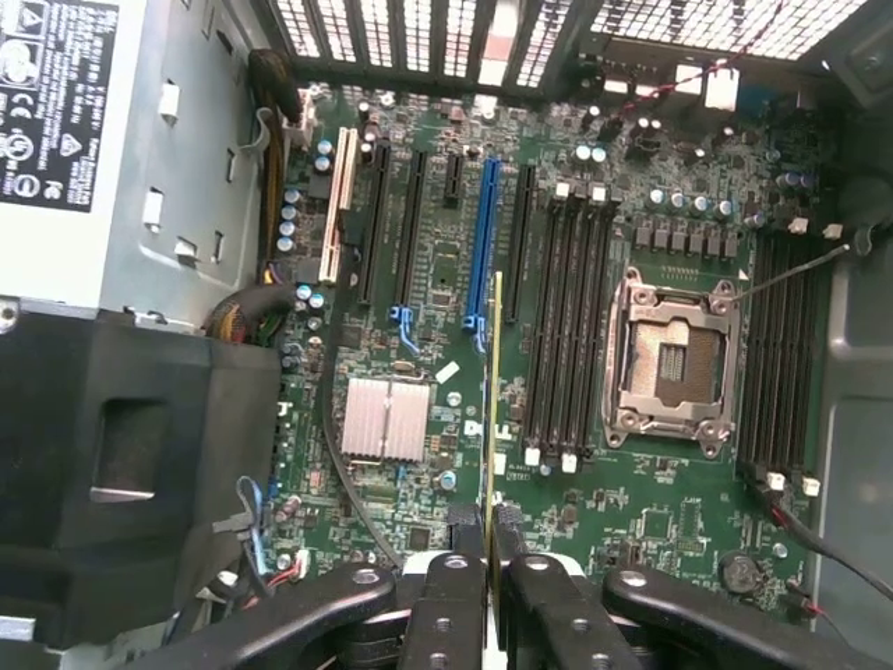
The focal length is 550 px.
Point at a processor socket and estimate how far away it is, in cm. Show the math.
Location: (671, 355)
Opposite edges: (665, 436), (679, 291)
Size in pixels = √((679 - 665)² + (436 - 291)²) = 146 px
Actual size ≈ 8.3 cm
Distance from the camera = focal length · actual size / size in pixels = 550 · 8.3 / 146 = 31.3 cm
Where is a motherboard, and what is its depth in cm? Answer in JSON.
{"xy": [656, 390], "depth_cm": 31.0}
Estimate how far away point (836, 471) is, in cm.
30.3
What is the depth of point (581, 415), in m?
0.31
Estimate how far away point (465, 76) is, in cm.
30.5
